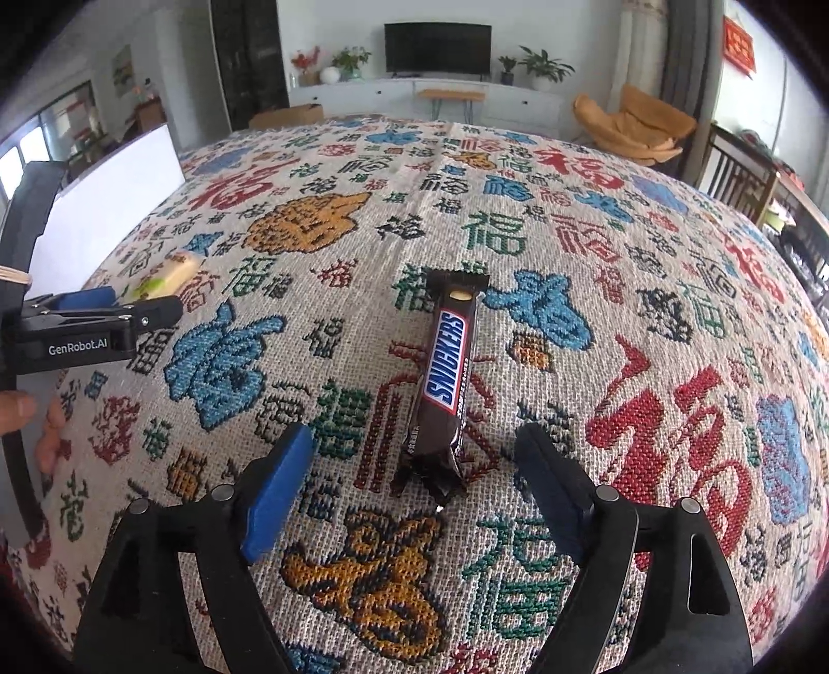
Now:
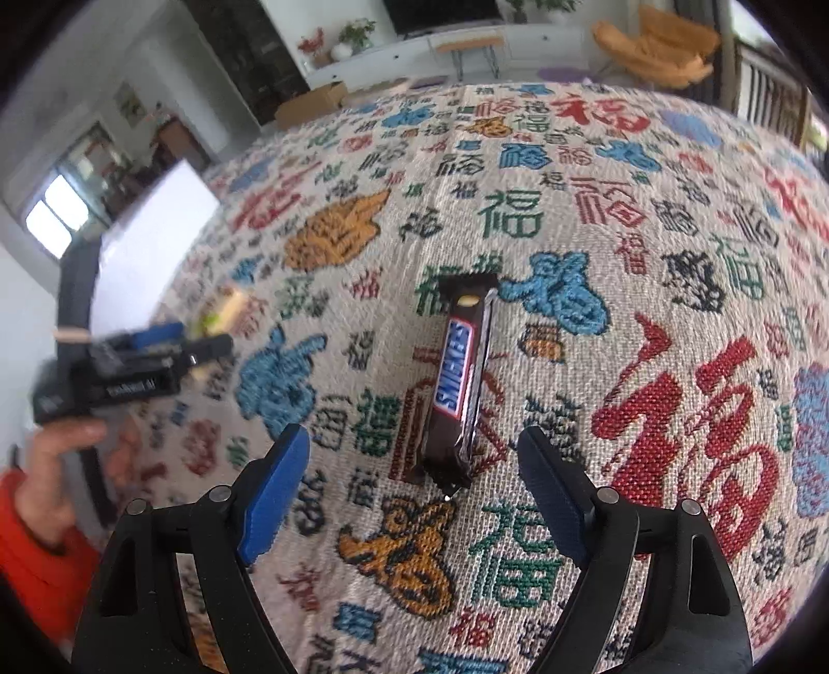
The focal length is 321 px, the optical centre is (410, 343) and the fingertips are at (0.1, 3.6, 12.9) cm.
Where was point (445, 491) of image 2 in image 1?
[437, 500]
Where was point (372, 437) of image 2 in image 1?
[335, 436]
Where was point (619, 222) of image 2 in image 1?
[597, 256]
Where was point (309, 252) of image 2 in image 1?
[275, 235]
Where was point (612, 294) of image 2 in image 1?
[593, 316]
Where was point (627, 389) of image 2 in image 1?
[615, 402]
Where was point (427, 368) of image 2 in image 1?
[405, 364]
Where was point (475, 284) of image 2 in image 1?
[466, 283]
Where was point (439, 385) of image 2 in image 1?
[431, 375]
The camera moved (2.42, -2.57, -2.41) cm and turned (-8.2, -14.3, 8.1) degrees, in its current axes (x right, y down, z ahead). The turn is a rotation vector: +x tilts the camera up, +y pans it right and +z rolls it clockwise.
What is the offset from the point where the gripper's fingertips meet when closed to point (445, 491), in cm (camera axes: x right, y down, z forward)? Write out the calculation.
Same point in image 1: (437, 500)
Lens distortion: small
Corrected for the turn = (437, 500) rotated by (8.2, 14.3, -8.1) degrees = (536, 443)
Shift in x = 536 - 445 = 91 px
Pixels from centre = 536 - 410 = 126 px
Depth = (focal length * move right - pixels from centre * move ahead) / shift = (321 * 2.42 - 126 * (-2.41)) / 91 = (776.82 - (-303.66)) / 91 = 1080.48 / 91 = 11.9 cm
Right of the camera: about 1.4 cm
Down from the camera: about 5.9 cm
Offset = (right, down, depth) - fingertips = (1.4, 5.9, 11.9) - (0.1, 3.6, 12.9) = (1.3, 2.3, -1.0) cm
Would closing now pinch that exact spot? no
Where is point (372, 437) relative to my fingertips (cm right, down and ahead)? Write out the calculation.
Same point in image 1: (335, 436)
Lens distortion: small
Corrected for the turn = (335, 436) rotated by (8.2, 14.3, -8.1) degrees = (427, 390)
Shift in x = 427 - 372 = 55 px
Pixels from centre = 427 - 410 = 17 px
Depth = (focal length * move right - pixels from centre * move ahead) / shift = (321 * 2.42 - 17 * (-2.41)) / 55 = (776.82 - (-40.97)) / 55 = 817.79 / 55 = 14.9 cm
Right of the camera = (x - centre x) * depth / focal length = (372 - 410) * 14.9 / 321 = -1.8 cm
Down from the camera = (y - centre y) * depth / focal length = (437 - 343) * 14.9 / 321 = 4.4 cm
Offset = (right, down, depth) - fingertips = (-1.8, 4.4, 14.9) - (0.1, 3.6, 12.9) = (-1.9, 0.8, 2.0) cm
Would closing now pinch that exact spot? no
